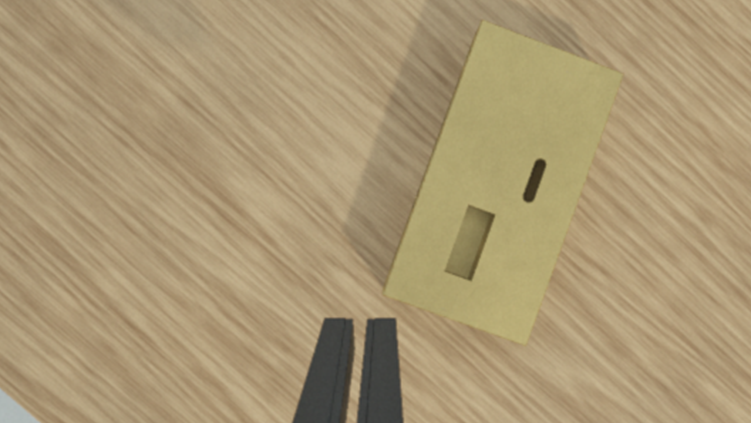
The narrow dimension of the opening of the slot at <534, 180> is 4 mm.
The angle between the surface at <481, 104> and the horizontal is 0°.
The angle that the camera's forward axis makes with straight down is 2°.
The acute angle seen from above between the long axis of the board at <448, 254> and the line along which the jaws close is 70°.
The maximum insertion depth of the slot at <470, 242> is 9 mm.
